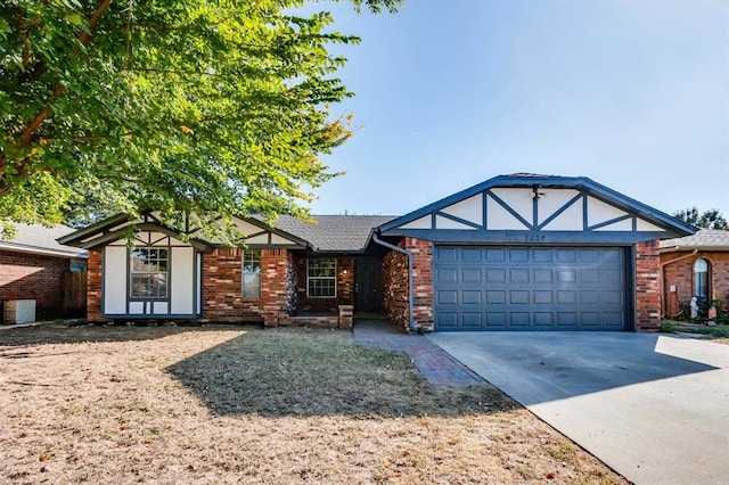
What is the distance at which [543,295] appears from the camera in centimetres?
957

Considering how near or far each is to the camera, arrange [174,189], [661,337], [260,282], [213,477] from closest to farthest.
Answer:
[213,477]
[174,189]
[661,337]
[260,282]

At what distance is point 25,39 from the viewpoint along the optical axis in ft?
9.02

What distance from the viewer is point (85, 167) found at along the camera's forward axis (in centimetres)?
390

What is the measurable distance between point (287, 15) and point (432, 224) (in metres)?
6.63

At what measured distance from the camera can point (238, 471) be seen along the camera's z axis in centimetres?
273

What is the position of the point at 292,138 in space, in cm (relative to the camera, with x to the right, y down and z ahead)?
(-81, -117, 404)

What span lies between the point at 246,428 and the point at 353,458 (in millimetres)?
1206

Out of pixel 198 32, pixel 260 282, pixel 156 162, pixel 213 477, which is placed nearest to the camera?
pixel 213 477

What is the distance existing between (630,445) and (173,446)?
3.99 meters

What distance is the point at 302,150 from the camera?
14.2ft

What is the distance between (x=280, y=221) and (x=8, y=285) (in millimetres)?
9006

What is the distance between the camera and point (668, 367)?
231 inches

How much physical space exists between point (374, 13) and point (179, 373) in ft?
18.4

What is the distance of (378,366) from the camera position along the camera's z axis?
6.00m

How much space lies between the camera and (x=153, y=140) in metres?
3.76

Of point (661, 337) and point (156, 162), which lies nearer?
point (156, 162)

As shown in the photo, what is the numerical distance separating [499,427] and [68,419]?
14.4ft

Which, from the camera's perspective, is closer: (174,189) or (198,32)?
(198,32)

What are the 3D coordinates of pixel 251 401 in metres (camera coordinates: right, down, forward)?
(-1.35, 1.89, 4.28)

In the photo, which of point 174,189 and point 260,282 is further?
point 260,282

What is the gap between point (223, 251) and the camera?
1102 centimetres

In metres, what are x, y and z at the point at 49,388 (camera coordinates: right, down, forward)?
(-4.11, 1.91, 4.70)
